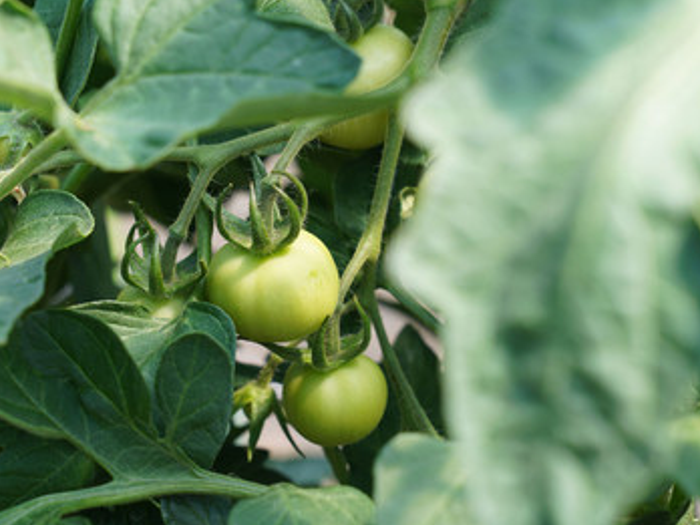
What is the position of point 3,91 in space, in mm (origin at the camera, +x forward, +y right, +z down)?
(223, -72, -35)

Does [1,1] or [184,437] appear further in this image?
[184,437]

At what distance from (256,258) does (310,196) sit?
0.40 ft

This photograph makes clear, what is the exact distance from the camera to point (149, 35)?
258 mm

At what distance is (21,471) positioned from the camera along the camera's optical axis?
32 centimetres

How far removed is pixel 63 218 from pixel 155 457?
0.25 ft

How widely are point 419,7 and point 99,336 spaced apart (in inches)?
8.2

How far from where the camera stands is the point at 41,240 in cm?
31

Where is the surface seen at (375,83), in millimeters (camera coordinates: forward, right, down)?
(349, 8, -57)

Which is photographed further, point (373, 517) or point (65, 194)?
point (65, 194)

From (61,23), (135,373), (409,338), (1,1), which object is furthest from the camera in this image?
(409,338)

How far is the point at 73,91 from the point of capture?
342mm

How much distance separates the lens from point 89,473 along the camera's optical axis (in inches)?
12.9

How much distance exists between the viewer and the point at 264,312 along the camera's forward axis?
1.04ft

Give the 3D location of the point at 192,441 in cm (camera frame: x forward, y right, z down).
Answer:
(31, -5, 5)

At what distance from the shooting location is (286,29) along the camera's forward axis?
0.25 m

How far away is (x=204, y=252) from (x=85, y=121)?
3.5 inches

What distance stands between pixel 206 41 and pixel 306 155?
0.60ft

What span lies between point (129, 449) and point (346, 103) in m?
0.13

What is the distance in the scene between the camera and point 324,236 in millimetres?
397

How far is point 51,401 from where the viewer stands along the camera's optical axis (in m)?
0.31

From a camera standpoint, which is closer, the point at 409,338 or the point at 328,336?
the point at 328,336

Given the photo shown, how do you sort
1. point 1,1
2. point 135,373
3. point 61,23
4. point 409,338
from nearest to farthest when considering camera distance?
1. point 1,1
2. point 135,373
3. point 61,23
4. point 409,338
